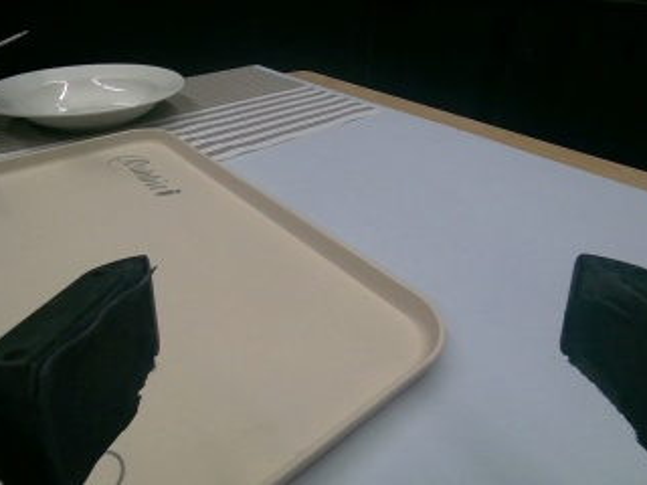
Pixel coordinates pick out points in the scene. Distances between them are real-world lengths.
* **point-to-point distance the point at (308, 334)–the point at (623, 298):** 6.7 in
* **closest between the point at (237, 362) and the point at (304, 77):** The point at (237, 362)
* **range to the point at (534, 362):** 8.8 in
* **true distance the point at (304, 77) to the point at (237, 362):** 21.7 in
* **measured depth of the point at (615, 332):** 3.0 in
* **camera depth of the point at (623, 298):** 3.0 in
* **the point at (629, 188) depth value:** 15.2 in
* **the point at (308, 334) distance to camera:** 9.1 in
